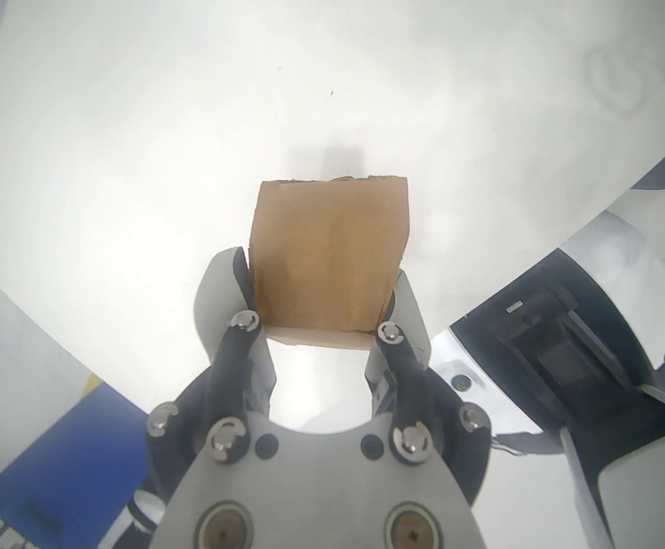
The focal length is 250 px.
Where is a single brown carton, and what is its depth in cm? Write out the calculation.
Position in the image: (333, 223)
Opposite edges: (329, 181), (329, 347)
Size in pixels = 347 - 181 = 166 px
Physical size ≈ 8.1 cm
Depth = focal length * physical size / size in pixels = 250 * 8.1 / 166 = 12.2 cm
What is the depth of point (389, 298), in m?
0.11
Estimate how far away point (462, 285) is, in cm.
23.8
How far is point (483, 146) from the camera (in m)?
0.19
